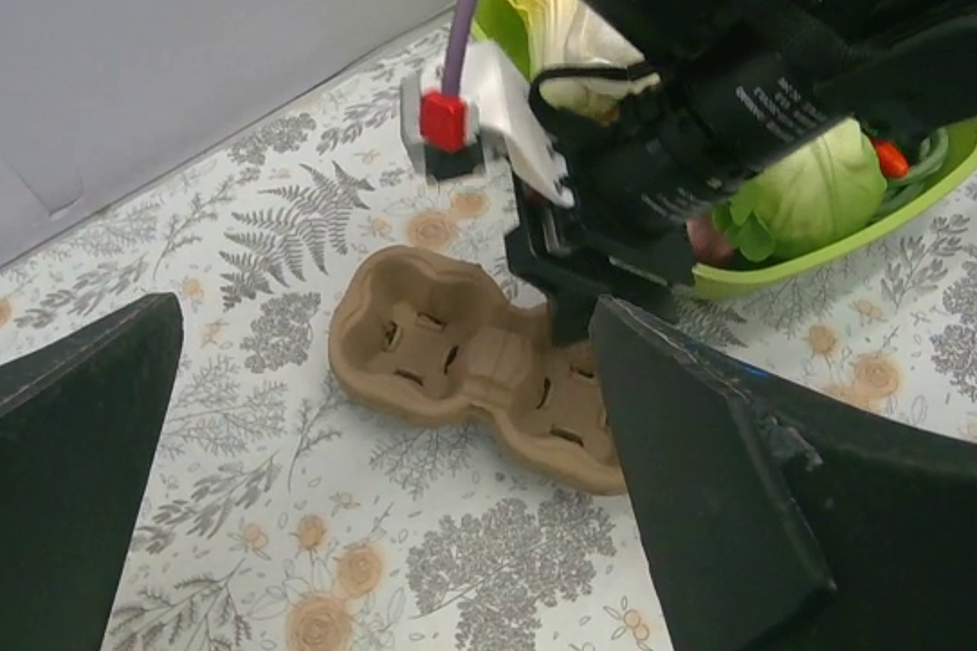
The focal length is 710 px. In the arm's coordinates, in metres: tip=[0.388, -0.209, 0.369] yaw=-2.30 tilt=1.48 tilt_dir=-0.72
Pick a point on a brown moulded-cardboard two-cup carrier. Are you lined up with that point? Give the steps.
Brown moulded-cardboard two-cup carrier: pixel (429, 343)
Going straight down, the gripper lands at: (426, 574)
Error right in the image: about 0.006 m
Error up in the image: about 0.139 m
Image right, in the arm's axes = (cos(yaw), sin(yaw)) = (cos(-2.30), sin(-2.30)) = (-0.666, -0.746)
Image up, in the arm's axes = (-sin(yaw), cos(yaw)) = (0.746, -0.666)
Move = error right * image right + error up * image up = 0.006 * (-0.666, -0.746) + 0.139 * (0.746, -0.666) = (0.100, -0.097) m
Goal = tip + move = (0.388, -0.209) + (0.100, -0.097) = (0.488, -0.306) m
Length of the move = sqrt(0.100^2 + (-0.097)^2) = 0.139 m
Lined up (within 0.02 m)? 0.139 >= 0.02, so no
